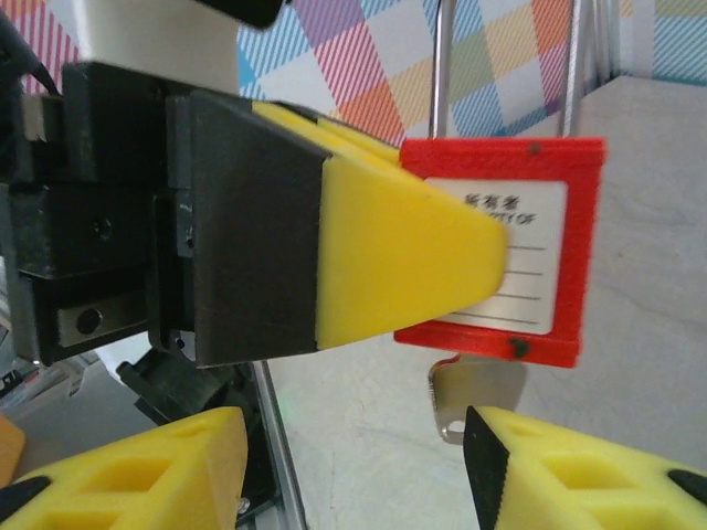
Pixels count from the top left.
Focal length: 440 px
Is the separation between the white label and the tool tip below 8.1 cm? Yes
